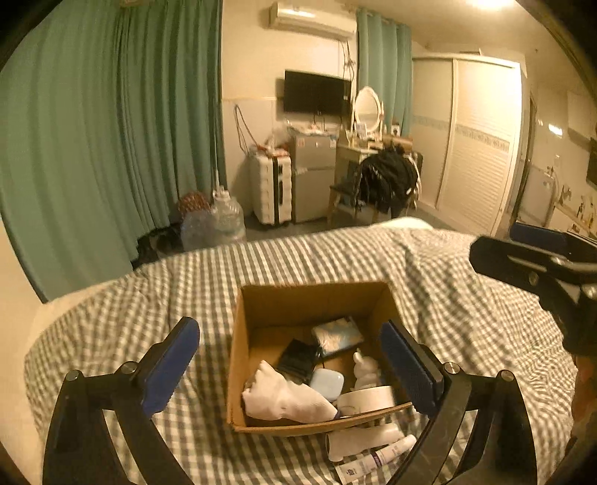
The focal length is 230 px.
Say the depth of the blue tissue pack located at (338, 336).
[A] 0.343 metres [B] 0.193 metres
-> [A]
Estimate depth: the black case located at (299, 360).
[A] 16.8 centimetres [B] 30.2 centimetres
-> [B]
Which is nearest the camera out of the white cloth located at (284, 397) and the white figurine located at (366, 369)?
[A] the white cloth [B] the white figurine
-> [A]
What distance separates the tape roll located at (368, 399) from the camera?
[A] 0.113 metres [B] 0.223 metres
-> [B]
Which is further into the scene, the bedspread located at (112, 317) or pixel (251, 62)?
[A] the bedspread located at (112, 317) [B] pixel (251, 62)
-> [B]
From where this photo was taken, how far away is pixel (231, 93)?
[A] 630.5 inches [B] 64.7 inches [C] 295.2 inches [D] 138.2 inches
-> [B]
